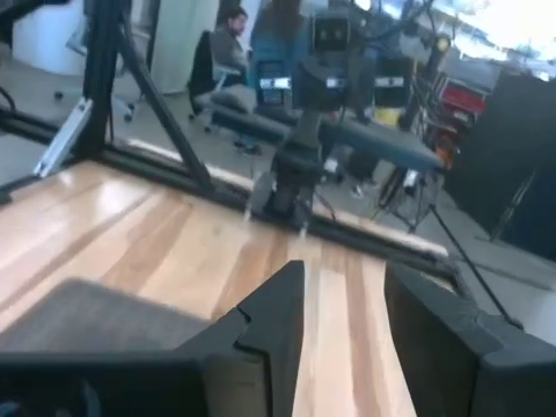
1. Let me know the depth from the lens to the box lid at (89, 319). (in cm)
30.5 cm.
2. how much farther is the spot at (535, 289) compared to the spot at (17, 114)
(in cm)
217.9 cm.
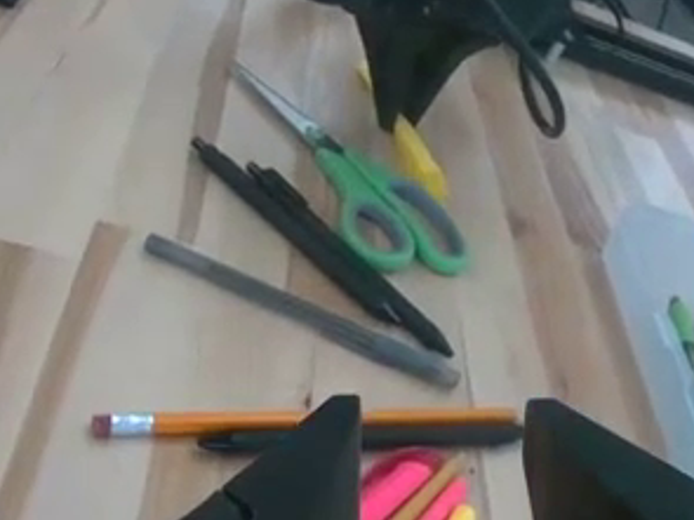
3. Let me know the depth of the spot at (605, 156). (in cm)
57.3 cm.
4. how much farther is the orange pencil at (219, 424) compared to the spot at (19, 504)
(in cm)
4.0 cm.
